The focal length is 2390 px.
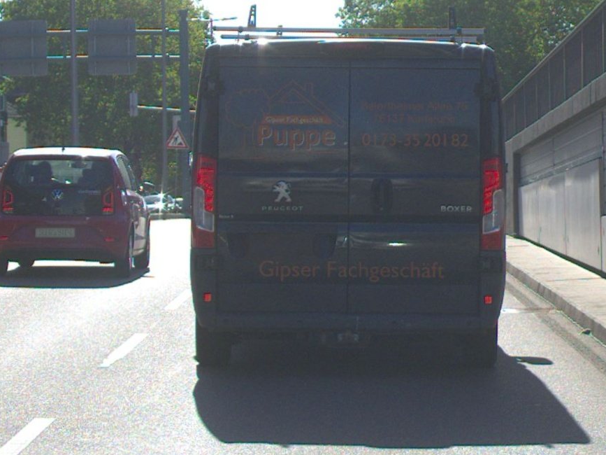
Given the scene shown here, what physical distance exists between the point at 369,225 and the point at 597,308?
5.96 meters

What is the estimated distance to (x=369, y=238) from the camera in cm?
1480

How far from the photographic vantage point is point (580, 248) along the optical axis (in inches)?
1145

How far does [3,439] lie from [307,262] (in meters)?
3.27

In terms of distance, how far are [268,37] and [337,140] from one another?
151 cm

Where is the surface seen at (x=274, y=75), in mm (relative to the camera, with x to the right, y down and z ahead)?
(-179, -934, 14838)

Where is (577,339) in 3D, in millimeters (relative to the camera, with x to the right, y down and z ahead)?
(2150, 870, 18734)

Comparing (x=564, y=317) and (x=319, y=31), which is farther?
(x=564, y=317)

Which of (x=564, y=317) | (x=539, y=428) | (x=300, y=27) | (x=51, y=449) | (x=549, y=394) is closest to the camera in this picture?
(x=51, y=449)

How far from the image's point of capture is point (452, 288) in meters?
14.8

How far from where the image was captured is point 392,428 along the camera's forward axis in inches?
498

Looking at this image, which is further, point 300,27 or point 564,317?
point 564,317

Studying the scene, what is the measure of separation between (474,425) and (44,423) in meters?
2.30

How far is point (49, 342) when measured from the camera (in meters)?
18.1

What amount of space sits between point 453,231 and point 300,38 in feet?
6.74

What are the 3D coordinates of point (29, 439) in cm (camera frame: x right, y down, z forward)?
(-136, 105, 1201)

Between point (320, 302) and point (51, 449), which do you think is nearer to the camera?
point (51, 449)

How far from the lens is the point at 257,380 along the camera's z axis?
601 inches

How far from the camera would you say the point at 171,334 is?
18912mm

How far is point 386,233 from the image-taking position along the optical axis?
1482 cm

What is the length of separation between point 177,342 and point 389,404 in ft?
14.7

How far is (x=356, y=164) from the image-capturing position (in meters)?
14.8

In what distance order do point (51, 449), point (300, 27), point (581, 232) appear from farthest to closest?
point (581, 232)
point (300, 27)
point (51, 449)
